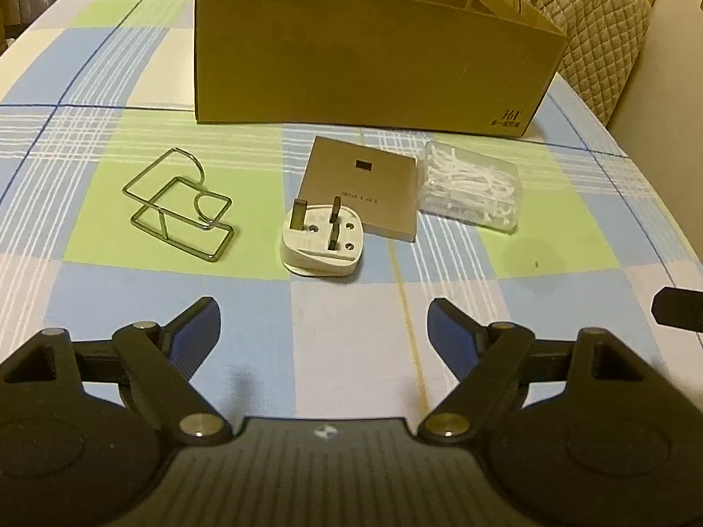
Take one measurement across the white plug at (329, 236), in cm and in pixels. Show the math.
Actual size ≈ 5.0 cm
Endpoints: (282, 236), (363, 236)
Apparent size = 363 − 282 = 81 px
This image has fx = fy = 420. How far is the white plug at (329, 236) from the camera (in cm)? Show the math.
Depth = focal length × actual size / apparent size = 420 × 5.0 / 81 = 25.9 cm
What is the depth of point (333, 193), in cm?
30.2
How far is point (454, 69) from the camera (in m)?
0.34
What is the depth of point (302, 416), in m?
0.20
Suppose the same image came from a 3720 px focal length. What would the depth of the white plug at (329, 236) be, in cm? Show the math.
Depth = focal length × actual size / apparent size = 3720 × 5.0 / 81 = 229.6 cm
